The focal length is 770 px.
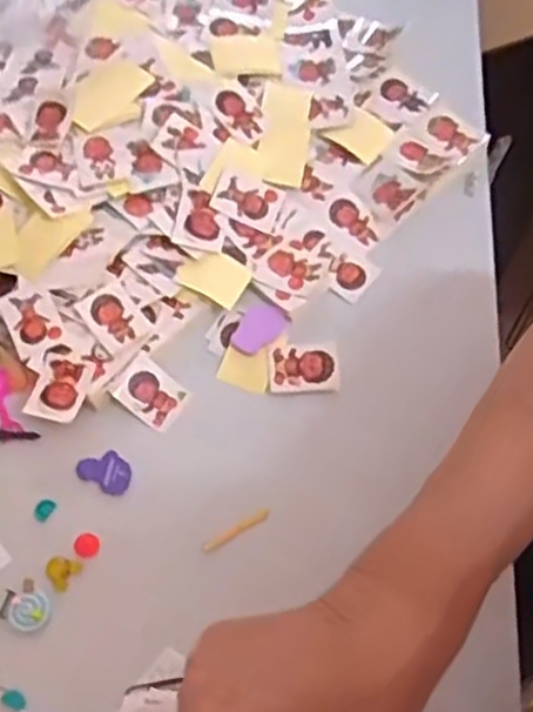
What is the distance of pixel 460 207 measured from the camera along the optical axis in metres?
0.51

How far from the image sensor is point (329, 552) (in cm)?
39.3

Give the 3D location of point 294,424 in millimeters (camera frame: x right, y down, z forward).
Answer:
(15, 41, 435)

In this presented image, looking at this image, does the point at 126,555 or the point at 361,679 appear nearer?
the point at 361,679

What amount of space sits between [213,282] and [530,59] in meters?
0.35

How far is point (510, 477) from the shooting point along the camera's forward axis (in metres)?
0.30

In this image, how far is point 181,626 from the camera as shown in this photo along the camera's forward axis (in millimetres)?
381

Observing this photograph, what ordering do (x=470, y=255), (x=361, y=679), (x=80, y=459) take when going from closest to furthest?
(x=361, y=679) < (x=80, y=459) < (x=470, y=255)

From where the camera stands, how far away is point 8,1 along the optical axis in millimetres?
564

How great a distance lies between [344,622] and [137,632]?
0.16m

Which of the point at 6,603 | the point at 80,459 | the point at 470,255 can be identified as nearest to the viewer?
the point at 6,603

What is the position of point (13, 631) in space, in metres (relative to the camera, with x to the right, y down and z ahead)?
(-0.132, 0.142, 0.374)

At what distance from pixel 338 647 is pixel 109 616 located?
0.580 ft

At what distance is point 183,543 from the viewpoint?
405 mm

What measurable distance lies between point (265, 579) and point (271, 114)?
11.55 inches

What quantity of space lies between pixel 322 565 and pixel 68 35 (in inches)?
15.51

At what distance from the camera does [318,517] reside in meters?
0.40

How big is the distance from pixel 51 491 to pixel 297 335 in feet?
0.55

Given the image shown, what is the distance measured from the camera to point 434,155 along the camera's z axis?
0.52 meters

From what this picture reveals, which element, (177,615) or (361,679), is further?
(177,615)

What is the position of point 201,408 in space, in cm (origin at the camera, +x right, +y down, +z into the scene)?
(-3.7, 3.2, 44.2)

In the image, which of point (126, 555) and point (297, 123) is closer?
point (126, 555)

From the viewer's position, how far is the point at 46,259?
46.2cm
